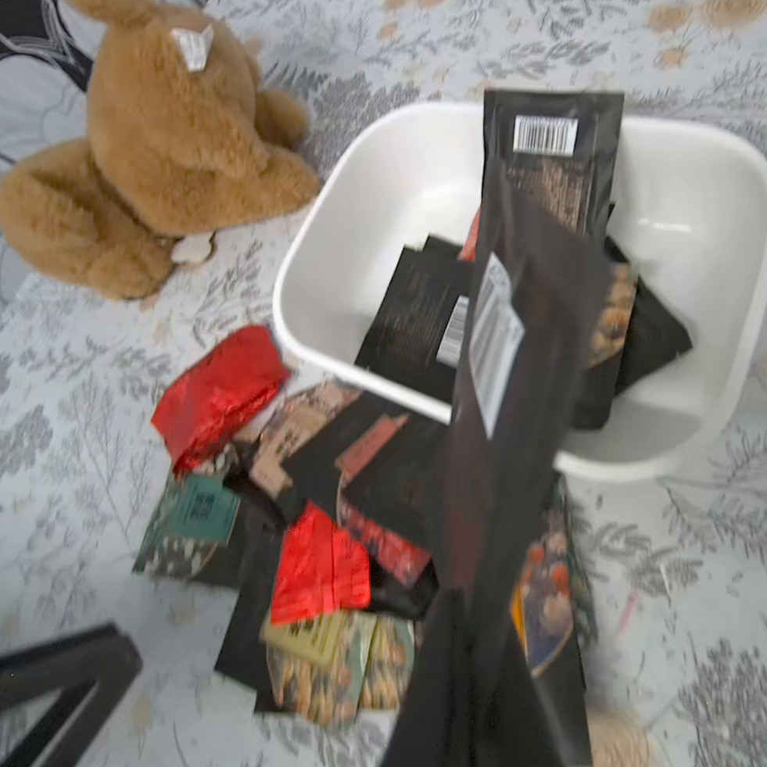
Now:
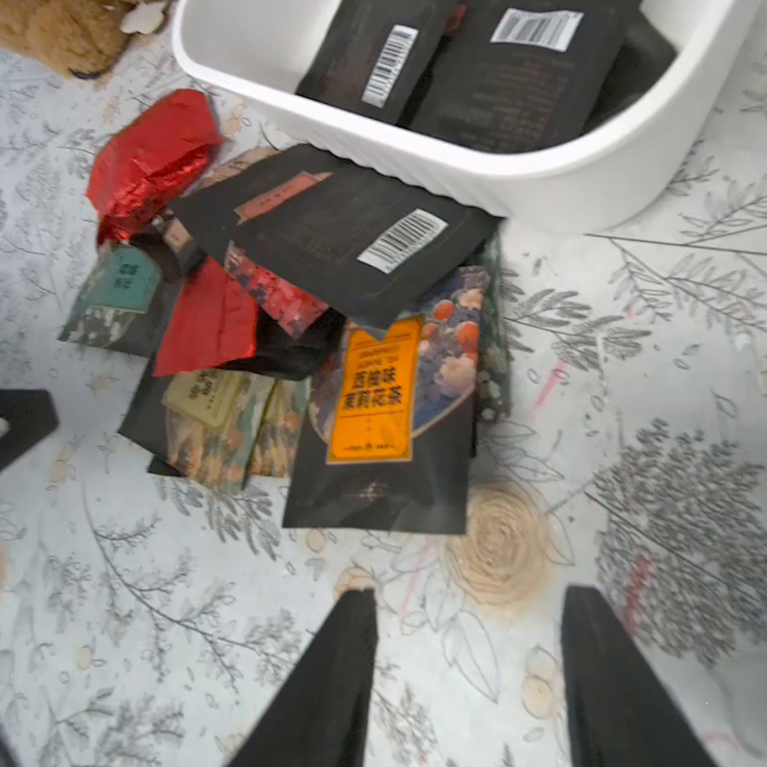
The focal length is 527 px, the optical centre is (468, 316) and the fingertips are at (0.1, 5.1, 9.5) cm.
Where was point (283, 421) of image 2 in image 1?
[388, 654]
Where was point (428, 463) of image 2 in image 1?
[549, 702]
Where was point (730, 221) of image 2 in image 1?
[747, 467]
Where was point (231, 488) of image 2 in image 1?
[342, 724]
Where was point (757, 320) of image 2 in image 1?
out of view
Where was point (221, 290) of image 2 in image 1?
[329, 538]
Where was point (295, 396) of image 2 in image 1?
[398, 629]
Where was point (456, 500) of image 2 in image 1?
[579, 737]
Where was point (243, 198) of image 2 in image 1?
[339, 448]
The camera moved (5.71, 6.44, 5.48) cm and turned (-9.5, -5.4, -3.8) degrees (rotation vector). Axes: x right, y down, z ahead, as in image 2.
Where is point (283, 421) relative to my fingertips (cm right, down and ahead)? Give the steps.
Match in image 1: (388, 654)
Lens distortion: small
Corrected for the turn = (388, 654) rotated by (9.5, 5.4, 3.8) degrees = (425, 535)
Parallax in x = 425 − 283 = 142 px
Pixels from centre = 425 − 468 = -43 px
Depth = (focal length × move right − pixels from centre × move ahead) / parallax = (527 × 5.71 − (-43) × 5.48) / 142 = (3009.17 − (-235.64)) / 142 = 3244.81 / 142 = 22.9 cm
Right of the camera ≈ -8.0 cm
Down from the camera ≈ 4.3 cm
From the fingertips = (right, down, depth) − fingertips = (-8.0, 4.3, 22.9) − (0.1, 5.1, 9.5) = (-8.1, -0.8, 13.4) cm
Between the fingers? no
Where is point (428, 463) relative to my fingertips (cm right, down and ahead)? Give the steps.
Match in image 1: (549, 702)
Lens distortion: small
Corrected for the turn = (549, 702) rotated by (9.5, 5.4, 3.8) degrees = (569, 592)
Parallax in x = 569 − 428 = 141 px
Pixels from centre = 569 − 468 = 101 px
Depth = (focal length × move right − pixels from centre × move ahead) / parallax = (527 × 5.71 − 101 × 5.48) / 141 = (3009.17 − 553.48) / 141 = 2455.69 / 141 = 17.4 cm
Right of the camera ≈ -1.3 cm
Down from the camera ≈ 4.5 cm
From the fingertips = (right, down, depth) − fingertips = (-1.3, 4.5, 17.4) − (0.1, 5.1, 9.5) = (-1.4, -0.6, 7.9) cm
Between the fingers? no
